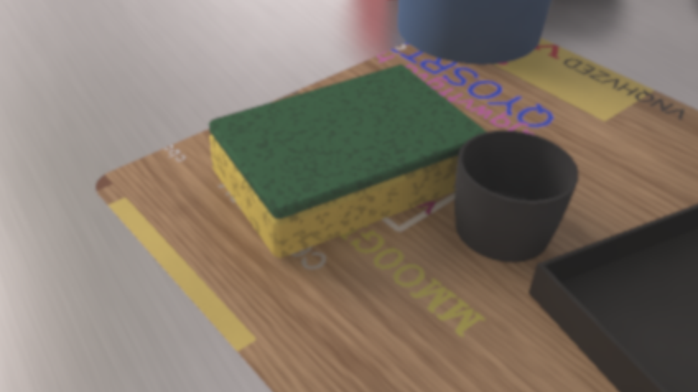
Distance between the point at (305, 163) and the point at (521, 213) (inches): 3.3
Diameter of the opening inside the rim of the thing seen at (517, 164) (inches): 1.7
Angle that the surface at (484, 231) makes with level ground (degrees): 84
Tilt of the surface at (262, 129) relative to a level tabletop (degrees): 0
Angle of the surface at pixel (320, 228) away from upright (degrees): 0
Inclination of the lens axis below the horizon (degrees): 41
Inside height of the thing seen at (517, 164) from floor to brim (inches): 1.2
